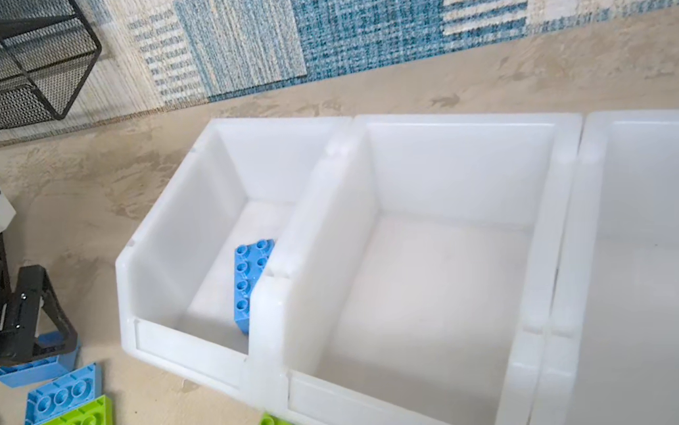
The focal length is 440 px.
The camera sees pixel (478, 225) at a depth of 33cm.
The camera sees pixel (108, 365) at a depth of 31cm.
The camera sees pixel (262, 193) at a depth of 39cm.
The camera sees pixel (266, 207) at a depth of 39cm.
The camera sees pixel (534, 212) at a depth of 31cm.
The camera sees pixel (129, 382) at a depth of 30cm.
